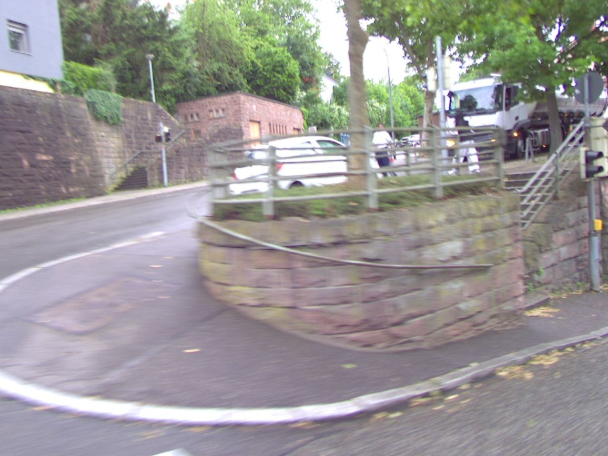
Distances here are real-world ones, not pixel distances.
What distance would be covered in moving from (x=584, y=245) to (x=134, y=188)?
20583 millimetres

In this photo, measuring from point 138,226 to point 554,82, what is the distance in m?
11.2

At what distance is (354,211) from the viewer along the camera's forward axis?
6.08m

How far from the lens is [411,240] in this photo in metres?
6.05

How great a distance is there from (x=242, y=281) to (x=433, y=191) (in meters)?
2.65

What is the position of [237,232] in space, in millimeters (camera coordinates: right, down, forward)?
(-738, 44, 5743)

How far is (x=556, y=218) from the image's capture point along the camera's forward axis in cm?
1043

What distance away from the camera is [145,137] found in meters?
30.4

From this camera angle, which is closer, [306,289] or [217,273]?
[306,289]

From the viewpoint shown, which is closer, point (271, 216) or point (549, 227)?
point (271, 216)

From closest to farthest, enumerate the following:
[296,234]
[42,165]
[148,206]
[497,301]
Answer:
[296,234]
[497,301]
[148,206]
[42,165]

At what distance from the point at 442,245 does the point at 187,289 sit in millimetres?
3090

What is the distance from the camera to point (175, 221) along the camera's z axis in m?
11.4

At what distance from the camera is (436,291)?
21.0ft

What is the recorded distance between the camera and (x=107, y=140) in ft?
88.9

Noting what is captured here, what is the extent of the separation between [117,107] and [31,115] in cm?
724

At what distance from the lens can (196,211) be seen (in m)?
6.32

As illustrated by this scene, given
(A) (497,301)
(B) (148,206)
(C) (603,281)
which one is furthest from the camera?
(B) (148,206)

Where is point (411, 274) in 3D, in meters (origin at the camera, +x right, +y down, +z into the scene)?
(1.19, 0.50, 6.07)

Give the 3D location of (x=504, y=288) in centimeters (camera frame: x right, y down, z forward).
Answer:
(268, 78, 748)

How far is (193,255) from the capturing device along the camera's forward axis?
736 centimetres

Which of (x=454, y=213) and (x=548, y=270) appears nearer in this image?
(x=454, y=213)

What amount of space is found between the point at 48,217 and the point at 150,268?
1013 cm
